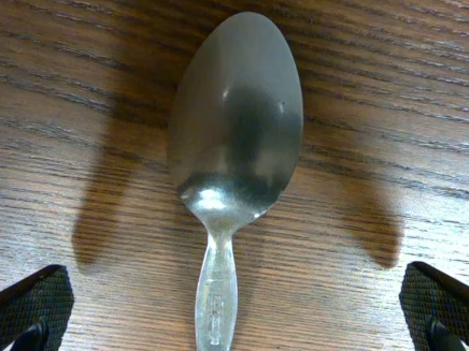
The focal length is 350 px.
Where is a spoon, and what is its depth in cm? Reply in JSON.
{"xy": [236, 115], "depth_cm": 6.8}
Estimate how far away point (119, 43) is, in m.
0.075
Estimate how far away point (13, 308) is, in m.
0.072
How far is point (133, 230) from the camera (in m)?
0.096
